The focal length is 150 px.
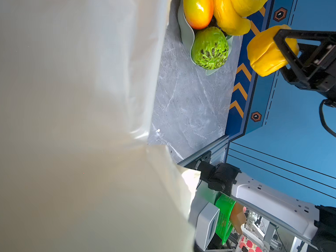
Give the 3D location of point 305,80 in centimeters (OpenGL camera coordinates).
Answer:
(20.9, 6.5, -21.2)

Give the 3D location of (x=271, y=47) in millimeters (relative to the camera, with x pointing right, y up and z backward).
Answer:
(172, 122, -233)

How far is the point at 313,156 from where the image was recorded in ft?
1.854

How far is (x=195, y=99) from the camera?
427 millimetres

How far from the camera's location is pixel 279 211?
1.212 ft

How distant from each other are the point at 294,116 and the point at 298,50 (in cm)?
49.2

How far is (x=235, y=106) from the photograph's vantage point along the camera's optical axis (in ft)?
2.419

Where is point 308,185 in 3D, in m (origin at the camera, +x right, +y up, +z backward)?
(0.585, -0.231, -0.589)

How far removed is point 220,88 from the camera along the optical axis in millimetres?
533

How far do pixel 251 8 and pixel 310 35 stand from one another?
0.388ft

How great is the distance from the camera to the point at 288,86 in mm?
585

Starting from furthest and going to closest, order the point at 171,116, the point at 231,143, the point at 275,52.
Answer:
the point at 231,143 → the point at 171,116 → the point at 275,52

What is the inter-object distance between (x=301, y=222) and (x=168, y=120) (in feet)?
1.279

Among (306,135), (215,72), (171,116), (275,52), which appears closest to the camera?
(275,52)

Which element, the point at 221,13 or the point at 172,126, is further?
the point at 172,126

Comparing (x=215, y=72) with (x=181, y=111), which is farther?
(x=215, y=72)

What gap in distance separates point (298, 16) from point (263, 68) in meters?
0.530

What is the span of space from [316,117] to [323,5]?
1.224 ft

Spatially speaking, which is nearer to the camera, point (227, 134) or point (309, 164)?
point (309, 164)

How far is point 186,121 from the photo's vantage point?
1.390ft

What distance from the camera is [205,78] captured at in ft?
1.441

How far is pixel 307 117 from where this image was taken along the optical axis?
559 mm

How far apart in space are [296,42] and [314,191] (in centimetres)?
65.5
